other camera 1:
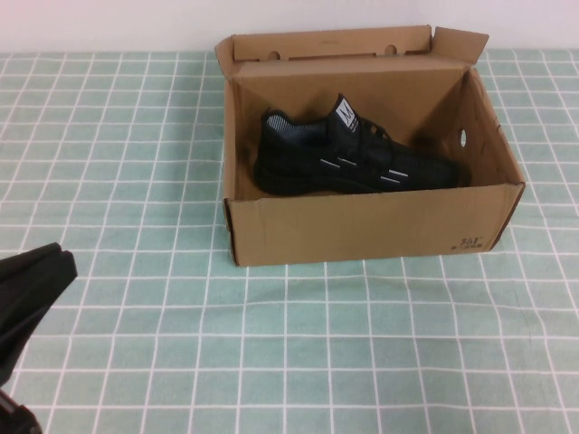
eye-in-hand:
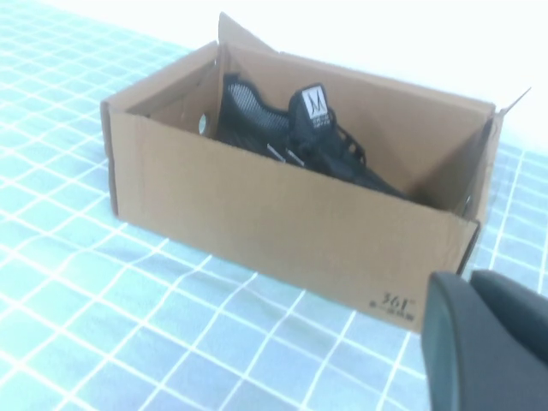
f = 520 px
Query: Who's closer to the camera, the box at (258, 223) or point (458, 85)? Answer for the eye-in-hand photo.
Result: The box at (258, 223).
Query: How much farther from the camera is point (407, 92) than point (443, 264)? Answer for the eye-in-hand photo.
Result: 9 centimeters.
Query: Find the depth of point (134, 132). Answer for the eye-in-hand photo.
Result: 48 centimeters.
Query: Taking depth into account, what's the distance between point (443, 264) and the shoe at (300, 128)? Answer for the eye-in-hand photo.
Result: 20 centimeters.
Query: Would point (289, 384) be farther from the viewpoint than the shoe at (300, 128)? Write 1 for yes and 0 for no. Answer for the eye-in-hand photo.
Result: 0
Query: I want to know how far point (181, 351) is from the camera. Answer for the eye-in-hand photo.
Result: 42 centimeters.
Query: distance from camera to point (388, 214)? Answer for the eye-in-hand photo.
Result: 42 centimeters.
